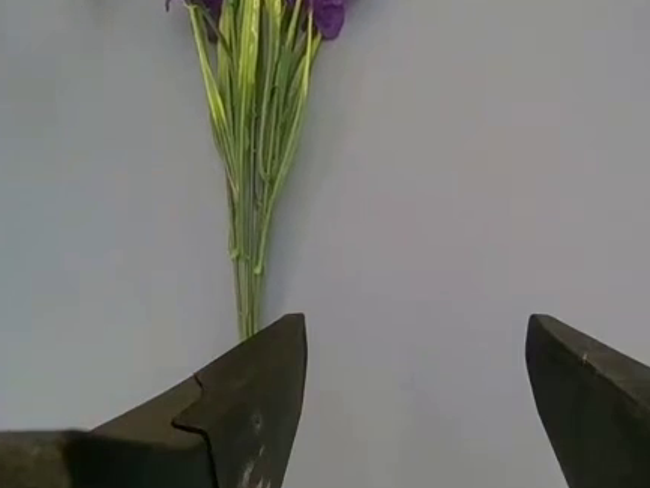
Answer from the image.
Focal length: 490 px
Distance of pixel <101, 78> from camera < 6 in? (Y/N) N
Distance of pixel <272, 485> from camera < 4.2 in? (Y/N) Y
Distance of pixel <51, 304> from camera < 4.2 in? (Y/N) N
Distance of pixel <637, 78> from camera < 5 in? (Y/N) N
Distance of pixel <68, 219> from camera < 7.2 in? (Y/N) N
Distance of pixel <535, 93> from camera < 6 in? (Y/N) N
